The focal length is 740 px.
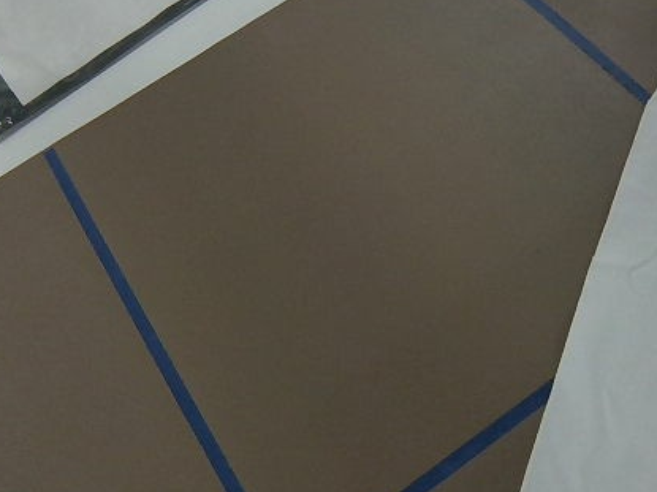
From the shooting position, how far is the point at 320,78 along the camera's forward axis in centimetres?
60.8

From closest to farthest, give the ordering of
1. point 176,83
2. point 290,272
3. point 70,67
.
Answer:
point 290,272
point 176,83
point 70,67

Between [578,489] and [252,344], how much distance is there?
0.23m

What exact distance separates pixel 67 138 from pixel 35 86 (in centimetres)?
21.8

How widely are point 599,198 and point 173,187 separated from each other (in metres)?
0.32

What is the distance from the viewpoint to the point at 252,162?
0.58 metres

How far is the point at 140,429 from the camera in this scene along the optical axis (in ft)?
1.67

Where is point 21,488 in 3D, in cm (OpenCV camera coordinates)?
(-20.7, 16.3, 50.7)

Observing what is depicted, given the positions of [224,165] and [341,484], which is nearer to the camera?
[341,484]

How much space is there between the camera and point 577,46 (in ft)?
1.88

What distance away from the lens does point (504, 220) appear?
1.716ft

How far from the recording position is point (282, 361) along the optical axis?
0.51m

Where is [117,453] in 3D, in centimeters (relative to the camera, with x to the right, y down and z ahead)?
(-14.1, 14.0, 50.5)

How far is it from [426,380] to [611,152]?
216 millimetres

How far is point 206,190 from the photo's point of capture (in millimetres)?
581

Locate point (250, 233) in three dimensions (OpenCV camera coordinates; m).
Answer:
(-0.058, -0.010, 0.558)

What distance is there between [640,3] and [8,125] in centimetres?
62.8

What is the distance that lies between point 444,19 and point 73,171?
331 millimetres

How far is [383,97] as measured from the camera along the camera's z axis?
1.929ft

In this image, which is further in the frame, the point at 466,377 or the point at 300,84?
the point at 300,84

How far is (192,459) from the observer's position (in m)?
0.49

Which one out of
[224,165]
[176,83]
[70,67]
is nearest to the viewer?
[224,165]

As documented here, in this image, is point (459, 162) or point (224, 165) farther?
point (224, 165)
